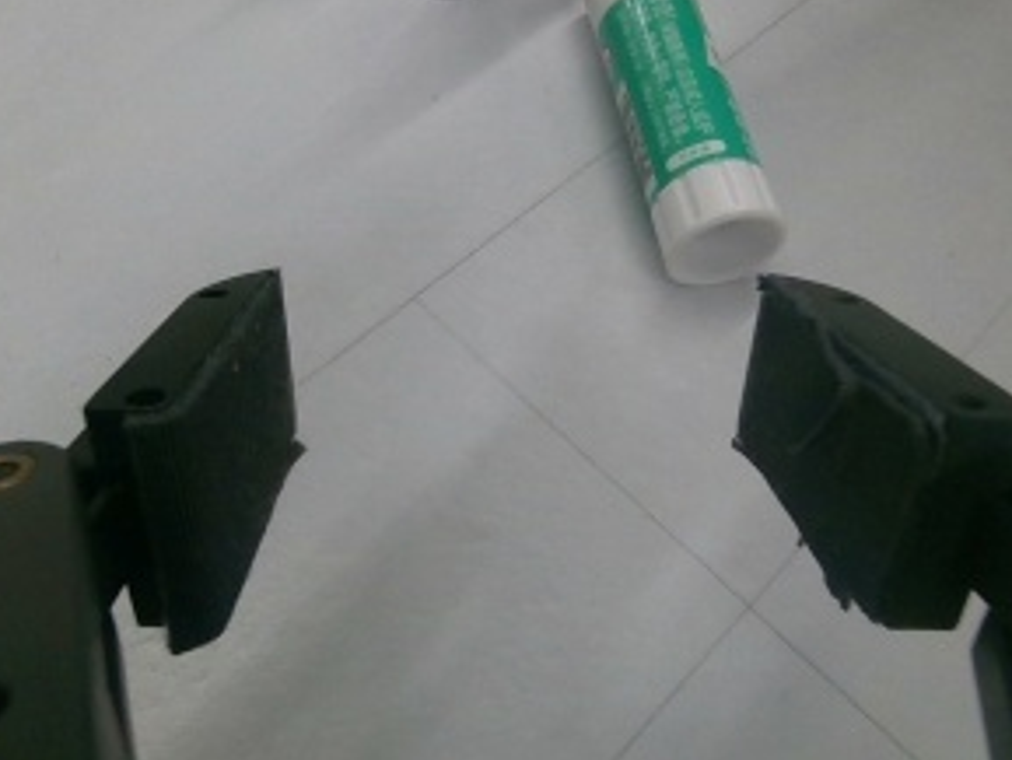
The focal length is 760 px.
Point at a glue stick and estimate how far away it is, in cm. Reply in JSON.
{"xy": [712, 211], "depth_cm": 15.1}
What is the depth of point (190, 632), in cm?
8.6
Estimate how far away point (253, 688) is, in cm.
13.3
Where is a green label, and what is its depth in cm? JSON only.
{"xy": [684, 120], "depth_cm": 16.2}
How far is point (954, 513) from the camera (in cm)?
7.5
